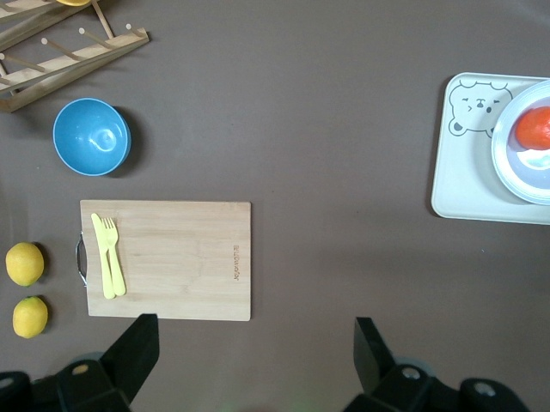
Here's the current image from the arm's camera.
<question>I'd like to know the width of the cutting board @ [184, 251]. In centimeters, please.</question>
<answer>32.4 cm</answer>
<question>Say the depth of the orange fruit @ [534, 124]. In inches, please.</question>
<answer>21.9 in</answer>
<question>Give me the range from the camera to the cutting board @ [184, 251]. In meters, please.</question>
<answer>0.646 m</answer>
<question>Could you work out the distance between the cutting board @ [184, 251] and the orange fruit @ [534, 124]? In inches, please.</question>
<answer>25.9 in</answer>
